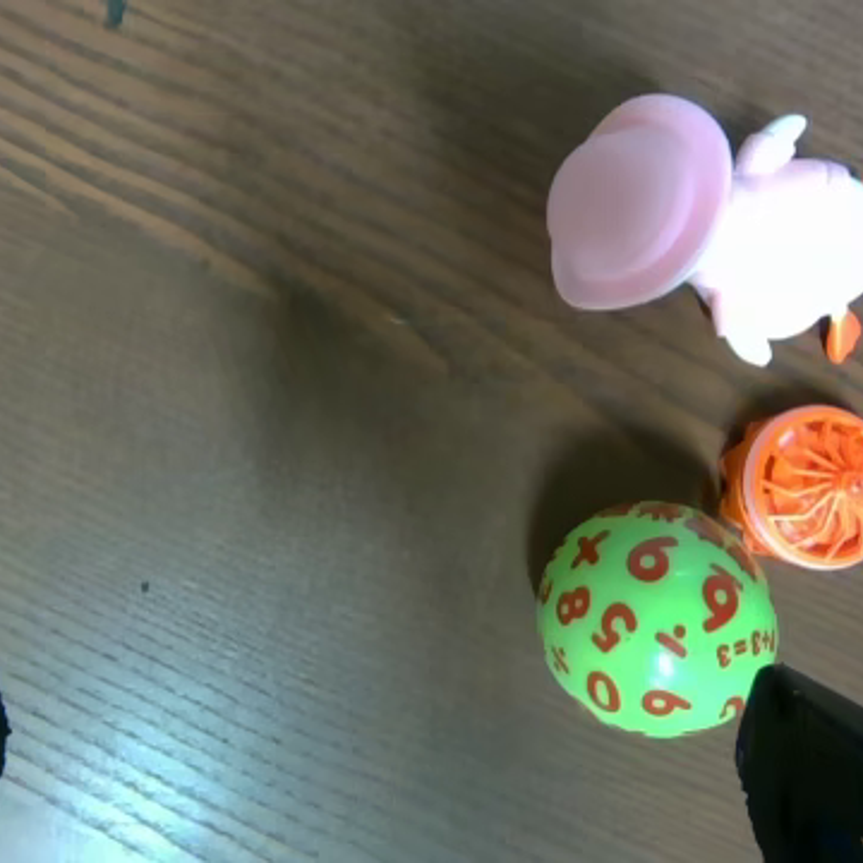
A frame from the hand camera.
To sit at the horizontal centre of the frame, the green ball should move left.
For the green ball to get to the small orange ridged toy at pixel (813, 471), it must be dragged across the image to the right.
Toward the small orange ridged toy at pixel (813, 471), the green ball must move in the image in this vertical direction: up.
